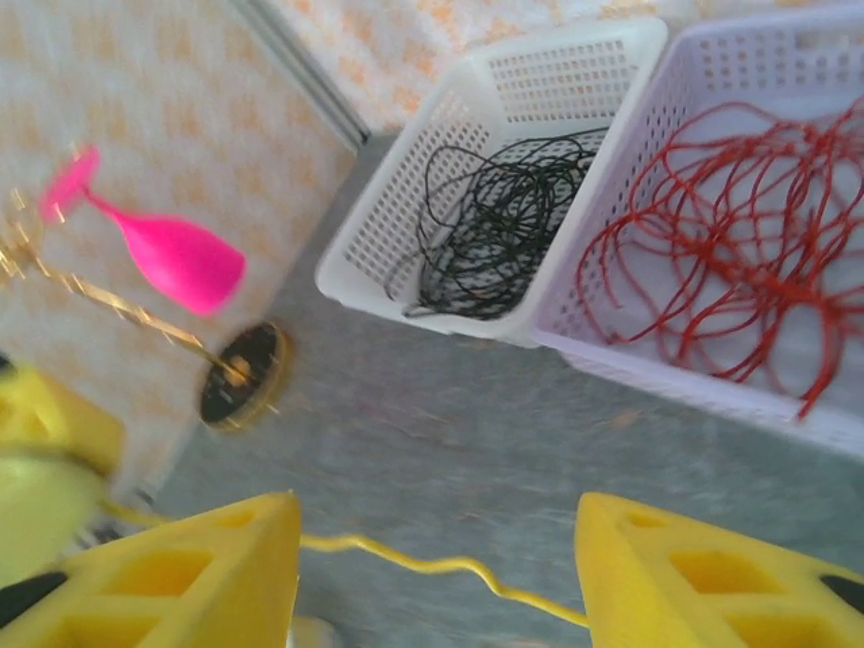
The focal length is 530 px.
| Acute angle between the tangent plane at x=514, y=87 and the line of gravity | 12° |
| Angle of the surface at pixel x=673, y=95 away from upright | 0° |
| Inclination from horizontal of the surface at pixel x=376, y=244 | 77° |
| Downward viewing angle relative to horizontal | 45° |
